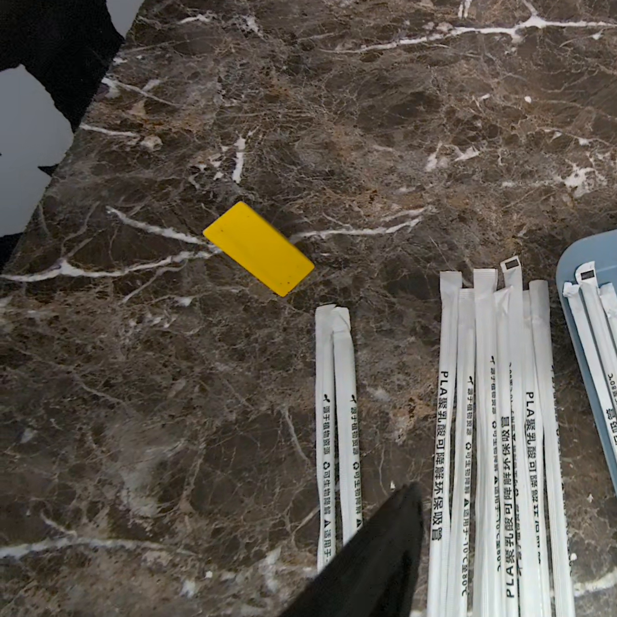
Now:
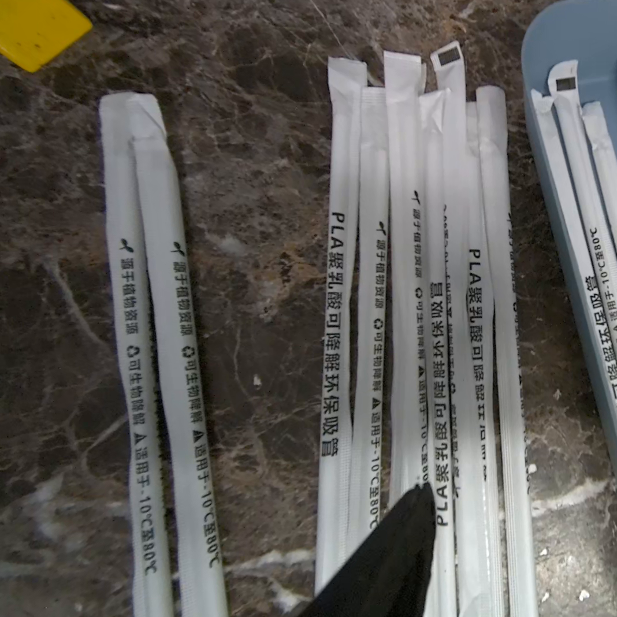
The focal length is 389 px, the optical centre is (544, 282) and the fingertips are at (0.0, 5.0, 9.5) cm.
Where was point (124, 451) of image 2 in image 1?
[315, 532]
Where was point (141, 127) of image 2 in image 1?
[338, 326]
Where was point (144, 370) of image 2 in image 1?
[331, 477]
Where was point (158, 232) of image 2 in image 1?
[343, 389]
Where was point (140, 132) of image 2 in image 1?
[337, 328]
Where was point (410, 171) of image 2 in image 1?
[489, 342]
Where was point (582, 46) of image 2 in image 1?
[599, 254]
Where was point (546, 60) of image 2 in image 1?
[575, 264]
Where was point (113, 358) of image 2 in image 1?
[313, 469]
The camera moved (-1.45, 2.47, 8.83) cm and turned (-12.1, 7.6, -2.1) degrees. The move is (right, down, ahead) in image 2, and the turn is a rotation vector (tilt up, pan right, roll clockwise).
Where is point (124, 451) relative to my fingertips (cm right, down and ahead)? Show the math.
In image 1: (315, 532)
Lens distortion: small
With the camera's turn undone = (315, 532) rotated by (12.1, -7.6, 2.1) degrees = (261, 436)
Disparity in x = 261 - 124 = 137 px
Pixels from centre = 261 - 544 = -283 px
Depth = (focal length * move right - pixels from centre * move ahead) / disparity = (389 * (-1.45) - (-283) * 8.83) / 137 = (-564.05 - (-2498.89)) / 137 = 1934.84 / 137 = 14.1 cm
Right of the camera ≈ -15.3 cm
Down from the camera ≈ 5.8 cm
From the fingertips = (right, down, depth) - fingertips = (-15.3, 5.8, 14.1) - (0.0, 5.0, 9.5) = (-15.3, 0.8, 4.6) cm
Between the fingers? no
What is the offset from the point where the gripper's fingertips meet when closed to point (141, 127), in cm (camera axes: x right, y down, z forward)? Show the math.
In image 1: (338, 326)
Lens distortion: small
With the camera's turn undone = (338, 326) rotated by (12.1, -7.6, 2.1) degrees = (266, 234)
Disparity in x = 266 - 141 = 125 px
Pixels from centre = 266 - 544 = -278 px
Depth = (focal length * move right - pixels from centre * move ahead) / disparity = (389 * (-1.45) - (-278) * 8.83) / 125 = (-564.05 - (-2454.74)) / 125 = 1890.69 / 125 = 15.1 cm
Right of the camera ≈ -15.7 cm
Down from the camera ≈ -5.6 cm
From the fingertips = (right, down, depth) - fingertips = (-15.7, -5.6, 15.1) - (0.0, 5.0, 9.5) = (-15.7, -10.6, 5.6) cm
Between the fingers? no
